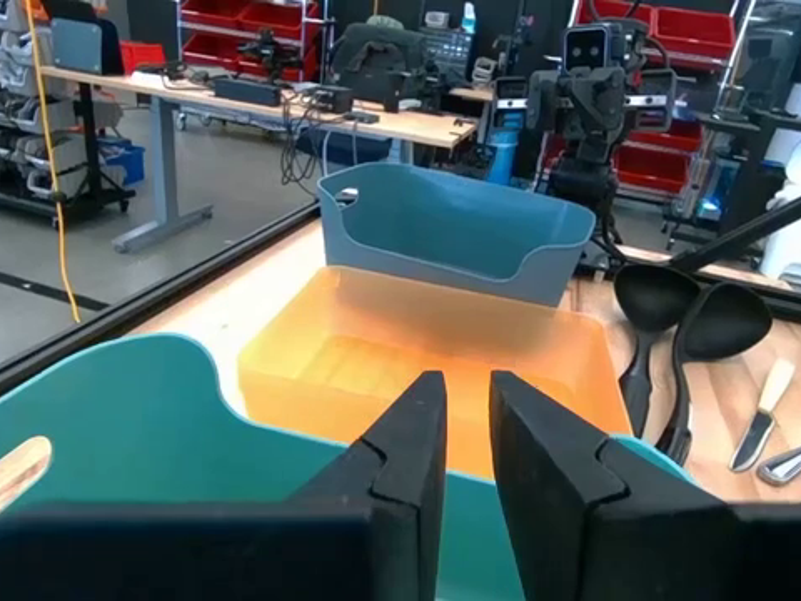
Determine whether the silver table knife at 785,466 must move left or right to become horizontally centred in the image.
left
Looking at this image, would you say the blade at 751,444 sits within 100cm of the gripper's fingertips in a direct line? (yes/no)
yes
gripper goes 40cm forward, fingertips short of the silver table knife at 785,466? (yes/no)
no
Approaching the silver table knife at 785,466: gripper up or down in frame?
down
